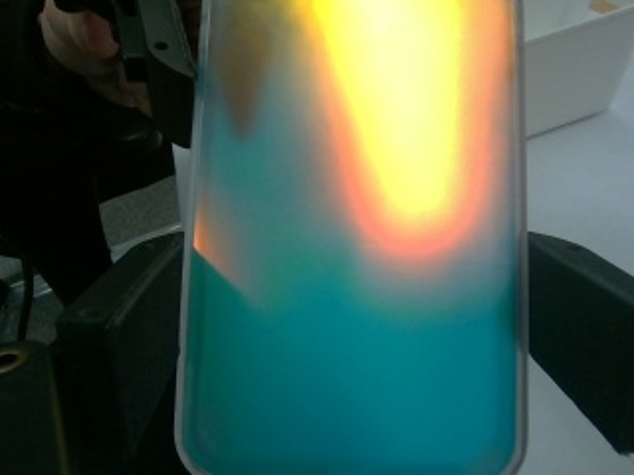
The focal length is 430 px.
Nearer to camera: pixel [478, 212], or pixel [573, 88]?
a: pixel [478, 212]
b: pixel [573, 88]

a: pixel [478, 212]

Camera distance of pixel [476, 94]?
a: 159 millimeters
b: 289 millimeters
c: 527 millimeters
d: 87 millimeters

d: 87 millimeters

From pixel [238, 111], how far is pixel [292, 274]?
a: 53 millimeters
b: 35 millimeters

b: 35 millimeters

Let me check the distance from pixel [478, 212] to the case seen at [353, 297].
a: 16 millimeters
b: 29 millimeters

b: 29 millimeters

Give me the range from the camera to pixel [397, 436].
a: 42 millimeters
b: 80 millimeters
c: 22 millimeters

b: 80 millimeters

